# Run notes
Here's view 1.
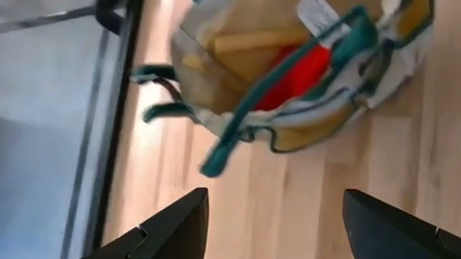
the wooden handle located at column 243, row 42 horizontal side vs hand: left
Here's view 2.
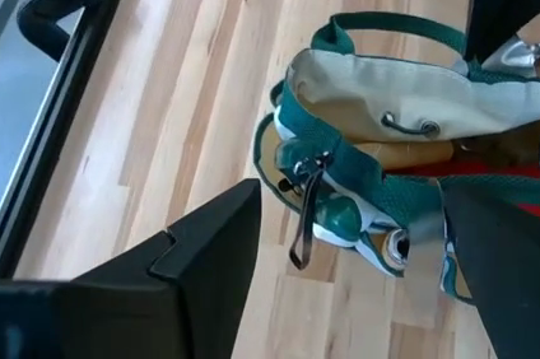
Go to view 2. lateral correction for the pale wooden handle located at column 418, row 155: right
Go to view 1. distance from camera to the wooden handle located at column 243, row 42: 0.259 m
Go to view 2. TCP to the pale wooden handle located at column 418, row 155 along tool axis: 0.125 m
